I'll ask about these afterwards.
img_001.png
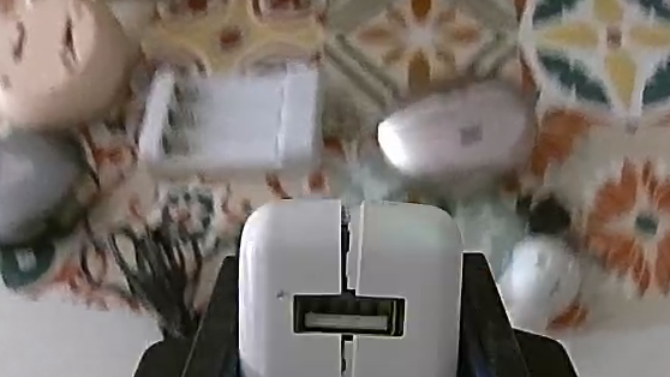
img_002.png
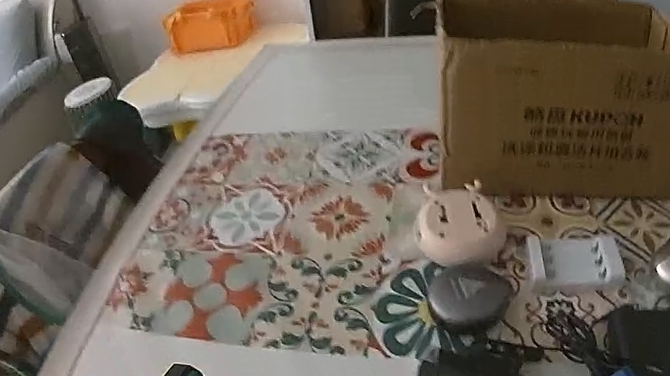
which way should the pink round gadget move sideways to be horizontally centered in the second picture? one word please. left
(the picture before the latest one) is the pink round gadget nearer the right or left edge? left
